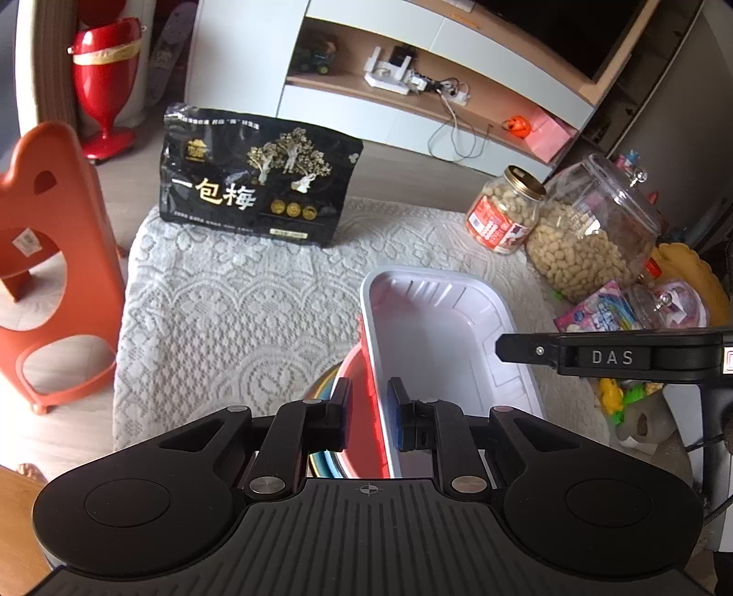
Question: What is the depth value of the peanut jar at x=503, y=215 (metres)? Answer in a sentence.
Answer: The peanut jar at x=503, y=215 appears at a camera distance of 0.557 metres.

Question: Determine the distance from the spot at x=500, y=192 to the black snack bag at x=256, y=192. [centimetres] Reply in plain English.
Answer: Straight-line distance, the spot at x=500, y=192 to the black snack bag at x=256, y=192: 41.6 centimetres.

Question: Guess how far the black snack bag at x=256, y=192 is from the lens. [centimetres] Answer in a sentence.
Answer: From the lens, the black snack bag at x=256, y=192 is about 37.9 centimetres away.

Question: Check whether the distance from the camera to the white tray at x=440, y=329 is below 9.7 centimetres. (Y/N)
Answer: N

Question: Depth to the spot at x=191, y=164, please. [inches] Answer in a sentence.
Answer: The range from the camera to the spot at x=191, y=164 is 13.5 inches.

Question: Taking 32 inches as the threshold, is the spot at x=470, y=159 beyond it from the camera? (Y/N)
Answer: Y

